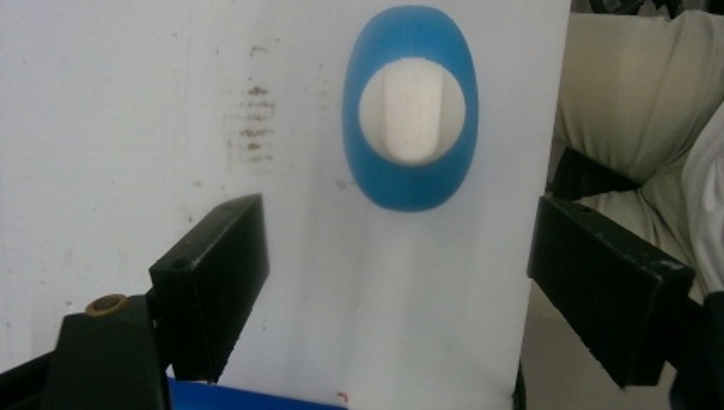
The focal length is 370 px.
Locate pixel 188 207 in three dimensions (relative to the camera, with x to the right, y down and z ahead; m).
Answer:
(-0.152, 0.002, 0.322)

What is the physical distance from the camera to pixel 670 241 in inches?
15.93

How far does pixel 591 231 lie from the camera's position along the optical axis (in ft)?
0.26

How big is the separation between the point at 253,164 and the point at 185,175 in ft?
0.20

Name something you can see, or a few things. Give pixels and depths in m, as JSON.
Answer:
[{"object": "white cap", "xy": [412, 110], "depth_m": 0.105}]

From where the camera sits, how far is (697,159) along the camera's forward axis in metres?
0.37

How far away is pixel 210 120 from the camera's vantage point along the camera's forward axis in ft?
1.02

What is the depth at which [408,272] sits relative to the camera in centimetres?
31.0

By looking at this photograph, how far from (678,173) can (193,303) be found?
506mm

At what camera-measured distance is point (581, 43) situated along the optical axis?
1.334 ft

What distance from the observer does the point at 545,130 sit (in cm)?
28.9

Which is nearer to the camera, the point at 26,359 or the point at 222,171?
the point at 222,171

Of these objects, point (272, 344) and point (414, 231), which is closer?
point (414, 231)

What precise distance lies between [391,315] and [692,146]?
37.1cm

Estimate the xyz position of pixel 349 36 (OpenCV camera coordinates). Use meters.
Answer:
(-0.011, -0.135, 0.295)

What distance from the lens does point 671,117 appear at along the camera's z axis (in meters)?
0.39

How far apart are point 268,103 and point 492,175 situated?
0.19 meters

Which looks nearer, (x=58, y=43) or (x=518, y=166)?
(x=518, y=166)
